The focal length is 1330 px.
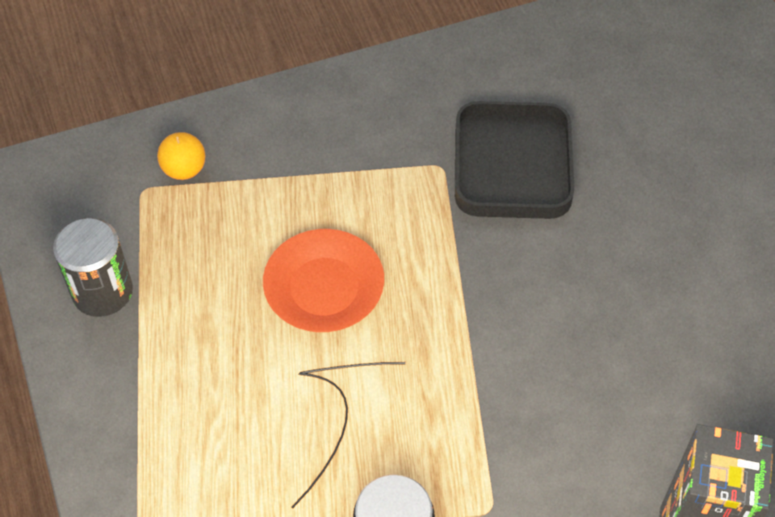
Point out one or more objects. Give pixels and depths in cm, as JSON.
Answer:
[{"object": "can", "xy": [93, 266], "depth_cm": 150.4}]

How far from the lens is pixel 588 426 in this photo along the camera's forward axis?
1.514 meters

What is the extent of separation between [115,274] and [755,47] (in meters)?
0.918

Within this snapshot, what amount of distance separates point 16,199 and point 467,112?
1.939ft

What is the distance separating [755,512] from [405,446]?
1.349 feet

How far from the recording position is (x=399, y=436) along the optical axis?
150.6 centimetres

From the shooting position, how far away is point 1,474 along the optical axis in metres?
2.439

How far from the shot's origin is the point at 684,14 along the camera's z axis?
6.084ft

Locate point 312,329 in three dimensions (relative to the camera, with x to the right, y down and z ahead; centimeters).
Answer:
(-8.9, 8.3, 155.9)

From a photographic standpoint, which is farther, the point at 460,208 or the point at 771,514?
the point at 460,208

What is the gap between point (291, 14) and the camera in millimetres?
3048

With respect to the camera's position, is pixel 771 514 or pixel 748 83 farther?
pixel 748 83

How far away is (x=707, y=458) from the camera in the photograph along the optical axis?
4.145 ft

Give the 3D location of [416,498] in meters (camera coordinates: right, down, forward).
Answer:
(0.028, 0.236, 1.308)

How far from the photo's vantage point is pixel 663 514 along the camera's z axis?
4.663 feet

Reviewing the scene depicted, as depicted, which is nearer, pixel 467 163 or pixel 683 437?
pixel 683 437

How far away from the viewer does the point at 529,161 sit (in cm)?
171.4

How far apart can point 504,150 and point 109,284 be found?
1.758ft
